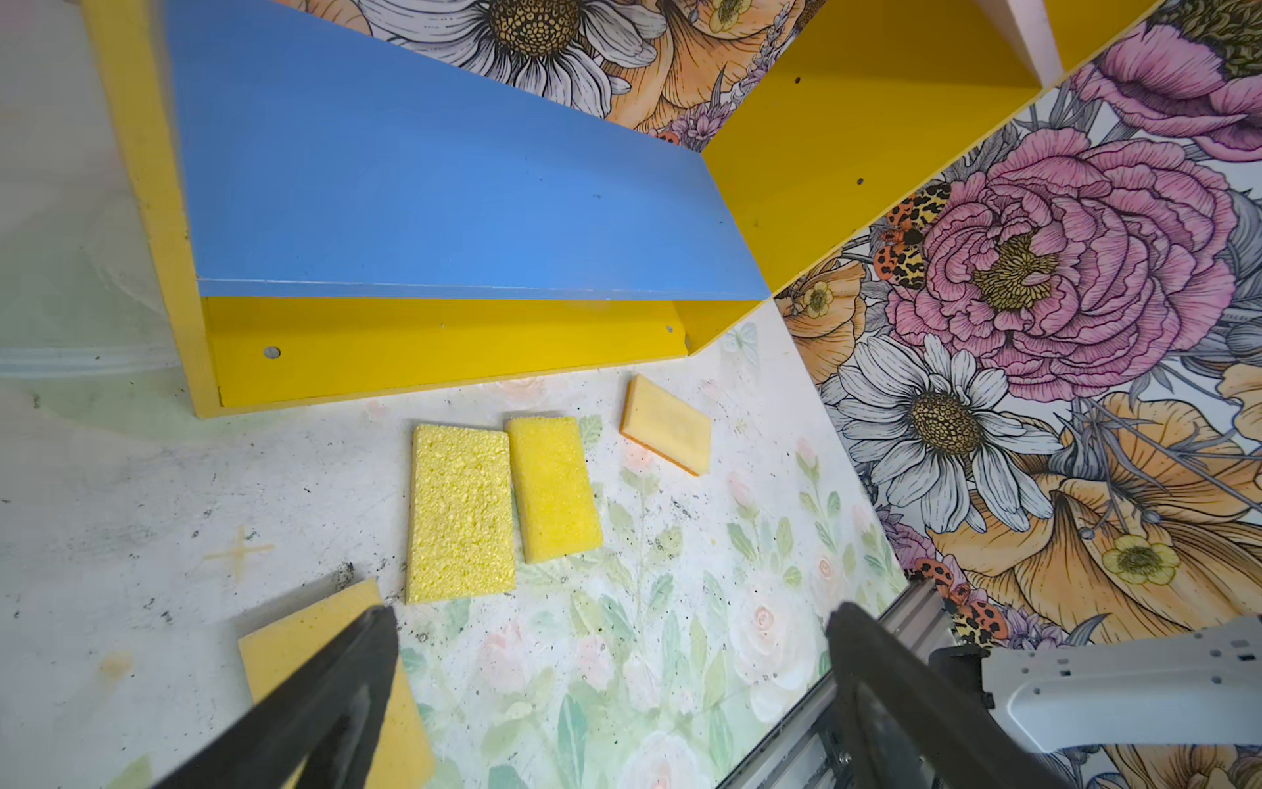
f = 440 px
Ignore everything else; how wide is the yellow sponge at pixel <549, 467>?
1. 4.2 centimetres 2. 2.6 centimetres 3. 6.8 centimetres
3. 6.8 centimetres
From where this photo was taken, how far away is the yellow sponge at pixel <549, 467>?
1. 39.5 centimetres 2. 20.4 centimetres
1. 39.5 centimetres
